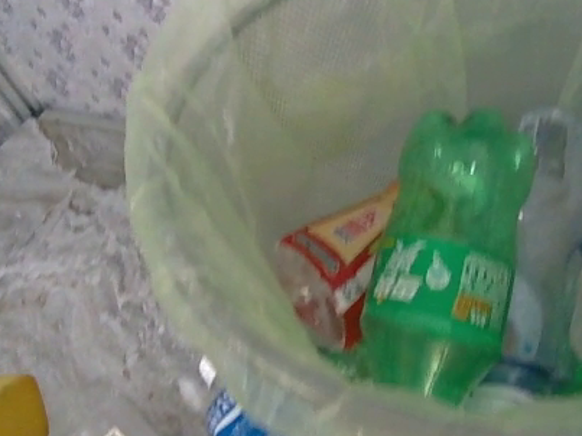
The correct sideways move for the gripper to line up with the green soda bottle is to the right.
Horizontally, the bin at 347,13 falls on this side of the gripper in the photo: right
The answer for where the green soda bottle is vertically in the image relative to the bin at 347,13 is down.
